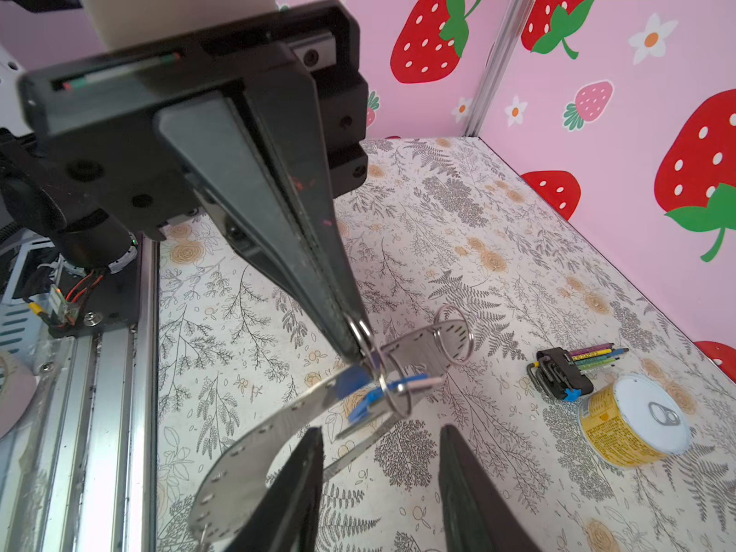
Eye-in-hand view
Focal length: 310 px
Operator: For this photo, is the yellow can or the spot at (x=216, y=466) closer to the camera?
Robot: the spot at (x=216, y=466)
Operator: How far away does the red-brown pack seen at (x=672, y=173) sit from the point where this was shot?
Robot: This image doesn't seem to have a red-brown pack in it.
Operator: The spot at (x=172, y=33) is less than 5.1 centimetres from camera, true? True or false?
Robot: False
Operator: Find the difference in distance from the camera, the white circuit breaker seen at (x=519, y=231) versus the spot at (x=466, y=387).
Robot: This image doesn't seem to have a white circuit breaker in it.
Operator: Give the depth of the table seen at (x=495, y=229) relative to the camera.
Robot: Maybe 55.8 centimetres.
